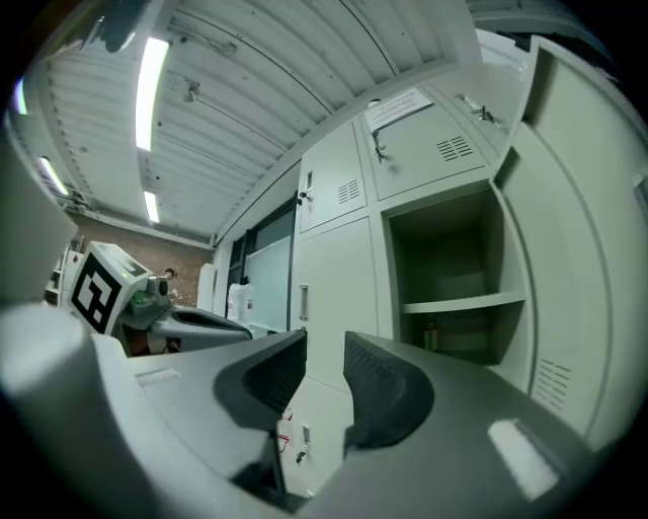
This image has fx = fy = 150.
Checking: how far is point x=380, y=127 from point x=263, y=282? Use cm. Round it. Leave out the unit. 229
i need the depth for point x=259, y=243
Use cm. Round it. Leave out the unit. 276
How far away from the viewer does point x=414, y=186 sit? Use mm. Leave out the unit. 286
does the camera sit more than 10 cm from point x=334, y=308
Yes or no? yes
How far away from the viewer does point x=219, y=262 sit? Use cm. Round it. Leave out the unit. 331
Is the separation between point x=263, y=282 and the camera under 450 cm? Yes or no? yes
